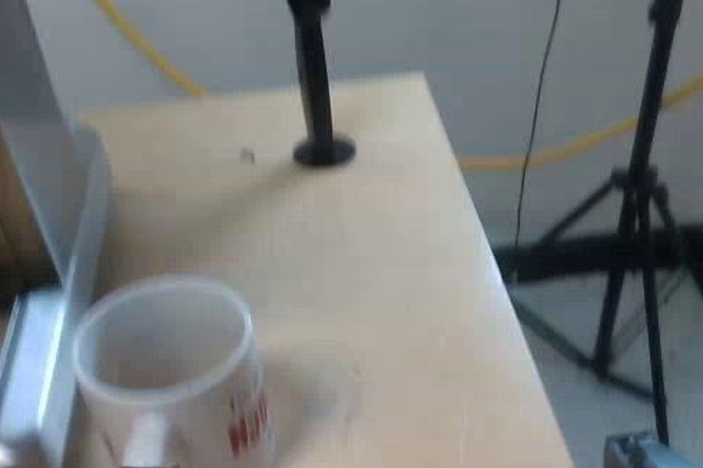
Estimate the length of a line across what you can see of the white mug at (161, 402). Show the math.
Real span ≈ 7.7 cm
Endpoints: (100, 423), (263, 369)
Span in the image = sqrt((263 - 100)^2 + (423 - 369)^2) = 172 px
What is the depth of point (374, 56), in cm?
136.7
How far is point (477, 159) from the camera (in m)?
1.531
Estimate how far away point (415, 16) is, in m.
1.331
